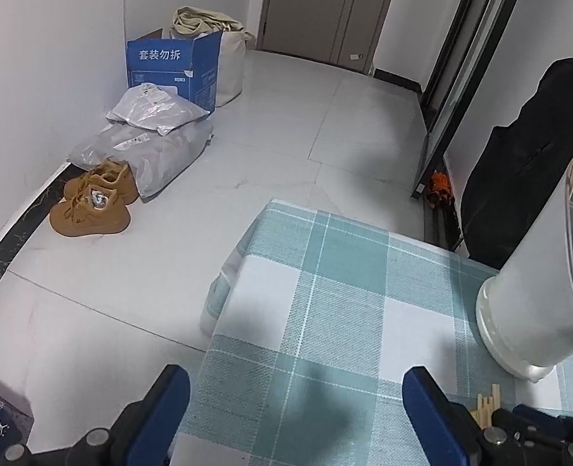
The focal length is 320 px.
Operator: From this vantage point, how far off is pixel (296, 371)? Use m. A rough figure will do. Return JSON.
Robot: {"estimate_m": 0.20}
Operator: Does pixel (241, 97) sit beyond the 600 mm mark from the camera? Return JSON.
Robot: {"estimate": true}
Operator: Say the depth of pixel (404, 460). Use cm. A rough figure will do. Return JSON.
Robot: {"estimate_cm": 16}
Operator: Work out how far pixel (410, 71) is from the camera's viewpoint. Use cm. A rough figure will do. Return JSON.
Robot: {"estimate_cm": 200}
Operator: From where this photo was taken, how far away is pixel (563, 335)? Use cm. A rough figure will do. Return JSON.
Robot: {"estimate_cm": 16}
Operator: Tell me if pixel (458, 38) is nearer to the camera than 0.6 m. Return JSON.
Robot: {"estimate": false}
